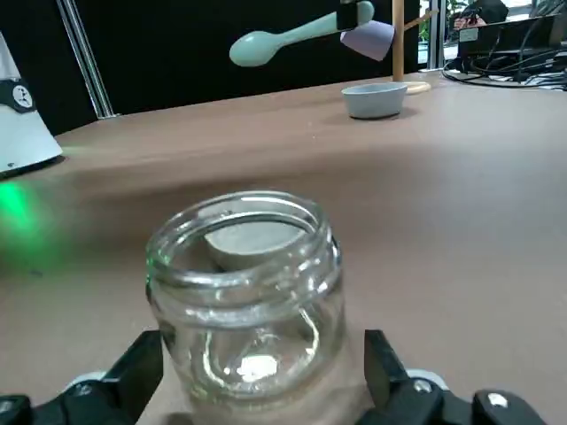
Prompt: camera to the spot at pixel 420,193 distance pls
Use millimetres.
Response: The depth is 310 millimetres.

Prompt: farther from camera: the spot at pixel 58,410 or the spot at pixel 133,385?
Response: The spot at pixel 133,385 is more distant.

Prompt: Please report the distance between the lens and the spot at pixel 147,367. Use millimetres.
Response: Around 123 millimetres.

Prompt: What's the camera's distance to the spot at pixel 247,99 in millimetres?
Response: 1125 millimetres from the camera.

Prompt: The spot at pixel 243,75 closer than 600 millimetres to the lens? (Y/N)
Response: N.

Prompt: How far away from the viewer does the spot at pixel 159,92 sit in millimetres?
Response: 1178 millimetres, roughly.

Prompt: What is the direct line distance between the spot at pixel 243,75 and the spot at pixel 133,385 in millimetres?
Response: It comes to 1162 millimetres.

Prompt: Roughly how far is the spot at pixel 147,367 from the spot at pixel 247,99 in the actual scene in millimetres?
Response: Around 1093 millimetres, point to point.

